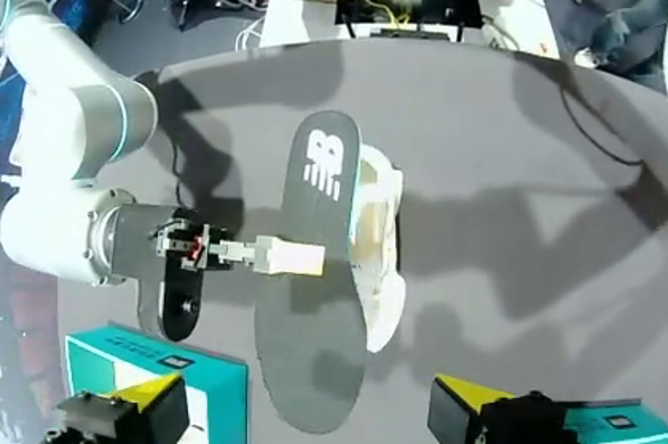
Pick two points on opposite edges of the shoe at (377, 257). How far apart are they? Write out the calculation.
Physical size: about 28.0 cm
Endpoints: (375, 148), (380, 348)
Apparent size = sqrt((380 - 375)^2 + (348 - 148)^2) = 200 px
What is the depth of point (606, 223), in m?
0.417
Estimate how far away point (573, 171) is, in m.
0.433
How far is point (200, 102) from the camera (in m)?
0.598
